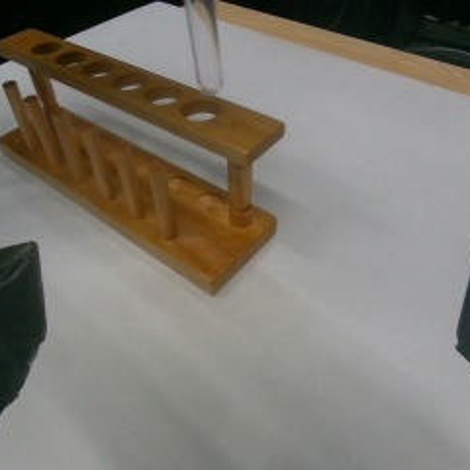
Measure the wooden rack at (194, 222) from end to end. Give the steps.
Physical size ≈ 20.3 cm
Endpoints: (17, 119), (274, 218)
Size in pixels = √((274 − 17)² + (218 − 119)²) = 275 px
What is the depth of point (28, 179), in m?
0.345
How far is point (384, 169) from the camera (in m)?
0.328
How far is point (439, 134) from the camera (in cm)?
35.5
